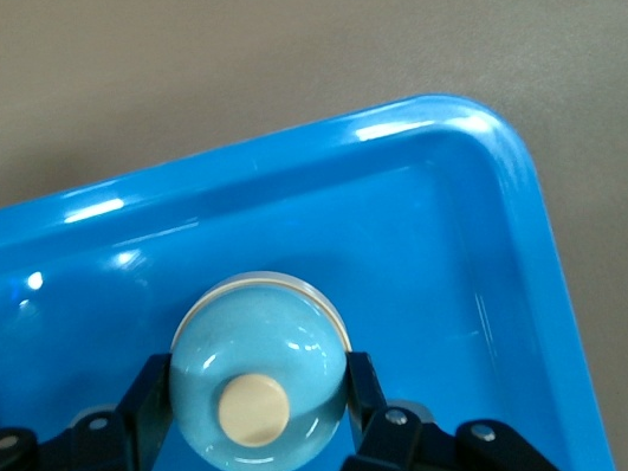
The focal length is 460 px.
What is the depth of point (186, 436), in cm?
13.5
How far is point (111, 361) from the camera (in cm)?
20.3
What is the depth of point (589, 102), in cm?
19.4
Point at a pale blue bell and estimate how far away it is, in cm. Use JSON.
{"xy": [253, 391], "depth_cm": 12.3}
